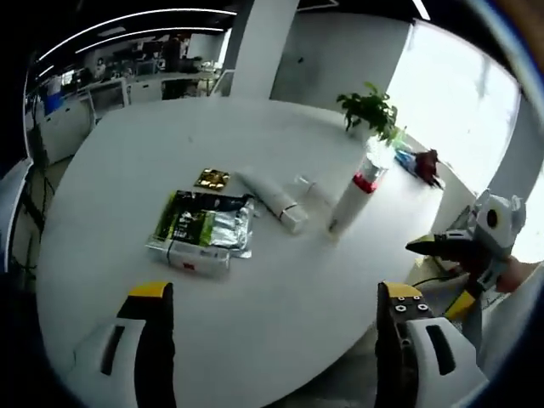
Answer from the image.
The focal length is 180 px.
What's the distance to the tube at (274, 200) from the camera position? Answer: Around 13 in.
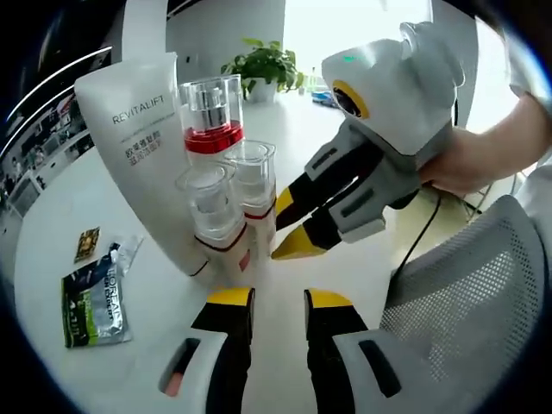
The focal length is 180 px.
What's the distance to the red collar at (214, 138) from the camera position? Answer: Around 4 in.
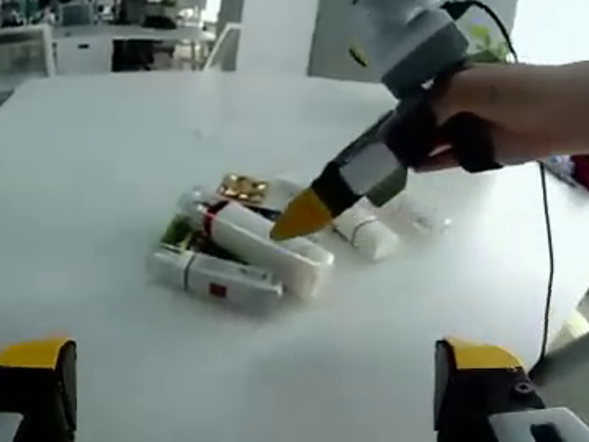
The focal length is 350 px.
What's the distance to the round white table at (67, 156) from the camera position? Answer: Around 18 in.
